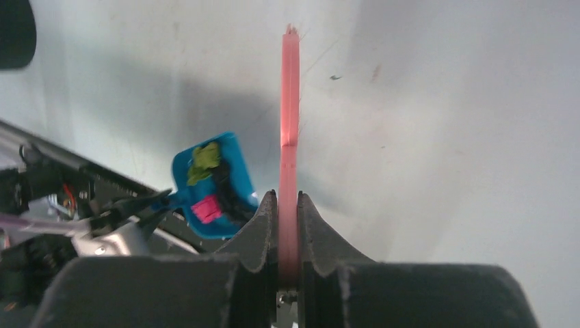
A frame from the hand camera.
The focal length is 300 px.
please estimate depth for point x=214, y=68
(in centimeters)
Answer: 40.2 centimetres.
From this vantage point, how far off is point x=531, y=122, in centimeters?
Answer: 28.4 centimetres.
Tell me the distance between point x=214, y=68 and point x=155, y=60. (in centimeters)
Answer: 10.5 centimetres.
